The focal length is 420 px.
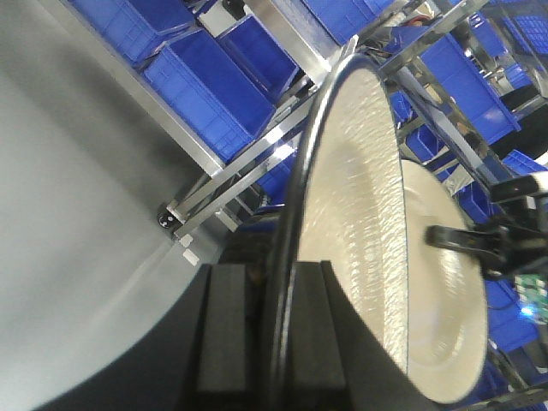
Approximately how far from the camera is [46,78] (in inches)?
65.38

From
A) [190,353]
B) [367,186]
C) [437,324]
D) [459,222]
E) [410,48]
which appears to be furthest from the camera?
[410,48]

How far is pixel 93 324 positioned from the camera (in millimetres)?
1219

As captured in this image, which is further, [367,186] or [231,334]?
[367,186]

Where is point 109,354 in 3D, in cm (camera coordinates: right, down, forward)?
(-43.1, 47.0, 120.4)

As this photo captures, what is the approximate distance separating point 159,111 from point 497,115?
1219 mm

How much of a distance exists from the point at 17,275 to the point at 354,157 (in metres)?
1.20

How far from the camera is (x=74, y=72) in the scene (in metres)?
1.79

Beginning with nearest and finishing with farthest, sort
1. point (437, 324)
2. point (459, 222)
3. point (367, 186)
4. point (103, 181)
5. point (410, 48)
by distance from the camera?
point (367, 186) → point (437, 324) → point (459, 222) → point (410, 48) → point (103, 181)

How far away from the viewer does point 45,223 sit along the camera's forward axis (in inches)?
50.99

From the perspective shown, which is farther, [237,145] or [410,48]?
[237,145]

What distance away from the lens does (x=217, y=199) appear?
1.46 meters

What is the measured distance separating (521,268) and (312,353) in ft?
1.38

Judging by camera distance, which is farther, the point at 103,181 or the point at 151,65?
the point at 103,181

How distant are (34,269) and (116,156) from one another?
609 mm

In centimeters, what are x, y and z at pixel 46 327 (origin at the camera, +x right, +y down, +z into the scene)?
(-56.5, 36.8, 112.2)

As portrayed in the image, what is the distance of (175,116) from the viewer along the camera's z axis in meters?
1.41

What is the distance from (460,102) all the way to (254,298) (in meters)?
1.68

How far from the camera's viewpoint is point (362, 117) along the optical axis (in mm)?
194

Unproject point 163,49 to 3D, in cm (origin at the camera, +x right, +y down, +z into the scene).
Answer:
(-30.9, -43.5, 133.6)

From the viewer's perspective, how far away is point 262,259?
11.1 centimetres

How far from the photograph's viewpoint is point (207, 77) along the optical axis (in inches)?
62.64

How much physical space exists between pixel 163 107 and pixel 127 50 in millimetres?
218
